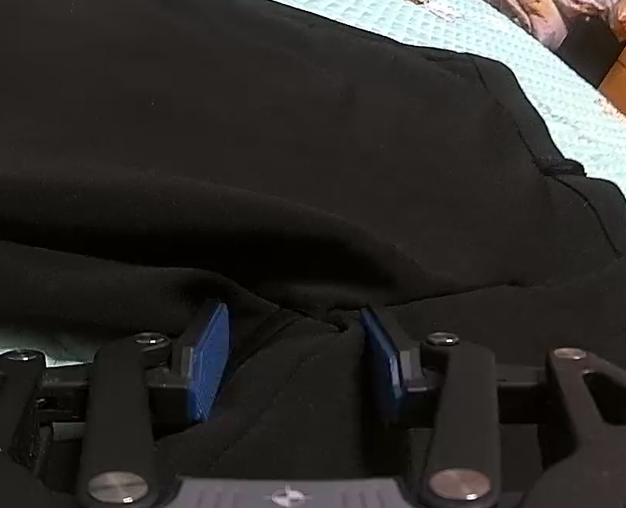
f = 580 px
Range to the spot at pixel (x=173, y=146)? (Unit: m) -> 0.19
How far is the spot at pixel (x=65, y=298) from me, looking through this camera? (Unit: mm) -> 131
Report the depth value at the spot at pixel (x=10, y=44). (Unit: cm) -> 19
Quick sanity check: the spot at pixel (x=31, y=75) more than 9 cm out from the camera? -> yes
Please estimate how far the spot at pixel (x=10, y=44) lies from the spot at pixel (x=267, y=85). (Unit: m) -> 0.12
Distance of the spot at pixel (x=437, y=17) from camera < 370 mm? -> no
